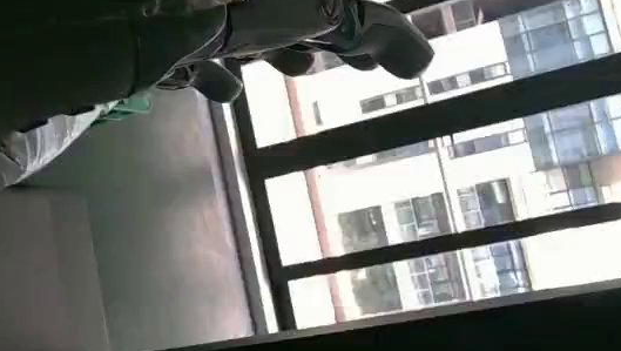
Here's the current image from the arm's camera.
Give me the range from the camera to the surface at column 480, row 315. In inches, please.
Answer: Maybe 11.5 inches.
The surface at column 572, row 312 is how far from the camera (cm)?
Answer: Roughly 27.8 centimetres from the viewpoint.
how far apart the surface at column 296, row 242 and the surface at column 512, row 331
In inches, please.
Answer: My estimate is 82.9 inches.
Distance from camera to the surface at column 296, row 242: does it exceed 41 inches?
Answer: Yes
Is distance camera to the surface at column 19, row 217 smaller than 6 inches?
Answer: No
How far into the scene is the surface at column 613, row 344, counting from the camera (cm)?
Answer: About 27.1 centimetres from the camera.
